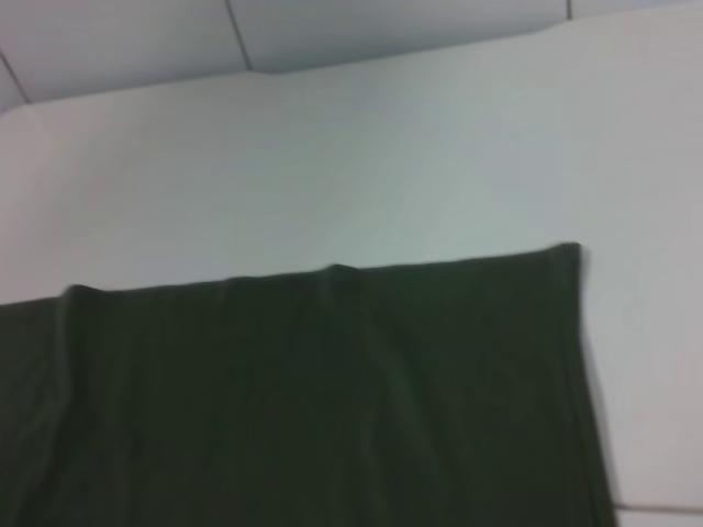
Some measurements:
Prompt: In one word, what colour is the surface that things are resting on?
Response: White

Prompt: Estimate depth: the point at (331, 396). (in centimeters)
Response: 40.1 cm

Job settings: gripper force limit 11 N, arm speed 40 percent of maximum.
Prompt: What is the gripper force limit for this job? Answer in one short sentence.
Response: The gripper force limit is 11 N.

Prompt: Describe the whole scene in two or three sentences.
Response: A dark green piece of cloth lies spread out on a smooth, pale surface, with a few soft creases running through it. Light grey panels or tiles with dark lines between them run along the top of the view. The picture is slightly blurry.

Prompt: What's the range from the camera to the surface at (487, 47) in centimeters?
Response: 74.5 cm

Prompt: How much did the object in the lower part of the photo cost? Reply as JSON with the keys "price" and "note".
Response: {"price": null, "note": "The price can't be told from the photo."}

